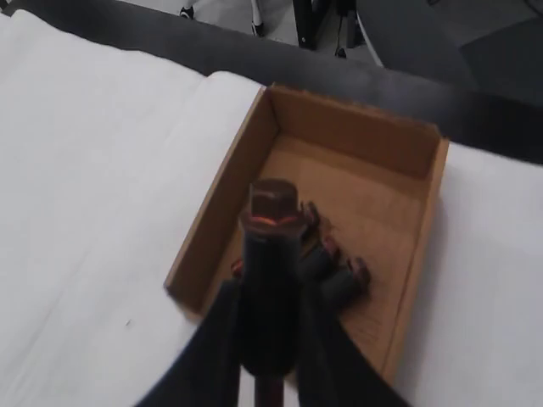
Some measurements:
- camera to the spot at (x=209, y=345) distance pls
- approximately 9.1 cm
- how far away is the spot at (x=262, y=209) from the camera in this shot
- approximately 11.7 cm
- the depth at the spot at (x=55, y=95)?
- approximately 49.3 cm
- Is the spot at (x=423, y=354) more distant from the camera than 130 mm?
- yep
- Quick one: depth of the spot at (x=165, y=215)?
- approximately 36.8 cm
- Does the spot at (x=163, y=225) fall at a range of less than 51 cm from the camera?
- yep
